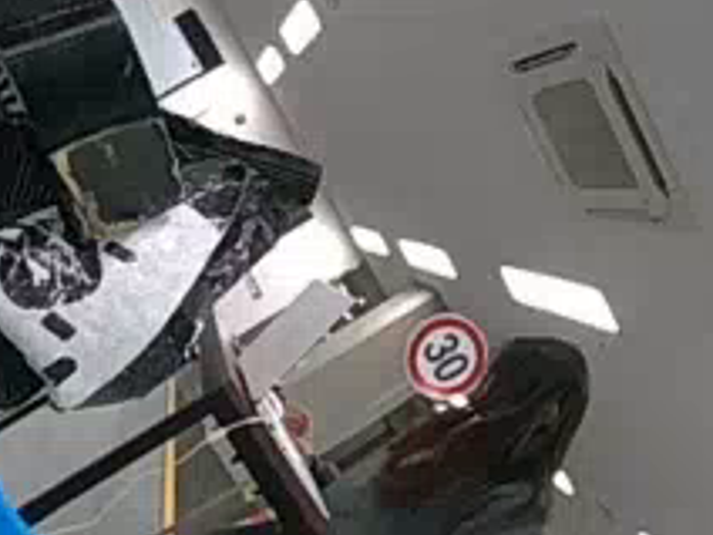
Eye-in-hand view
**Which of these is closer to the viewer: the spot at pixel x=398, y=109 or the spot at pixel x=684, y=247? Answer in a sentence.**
The spot at pixel x=684, y=247 is closer.

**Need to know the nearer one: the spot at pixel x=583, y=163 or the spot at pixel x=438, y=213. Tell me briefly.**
The spot at pixel x=583, y=163, I think.

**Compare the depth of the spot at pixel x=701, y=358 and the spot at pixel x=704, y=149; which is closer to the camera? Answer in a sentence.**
The spot at pixel x=704, y=149 is in front.

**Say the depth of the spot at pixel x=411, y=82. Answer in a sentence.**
Its depth is about 4.83 m.

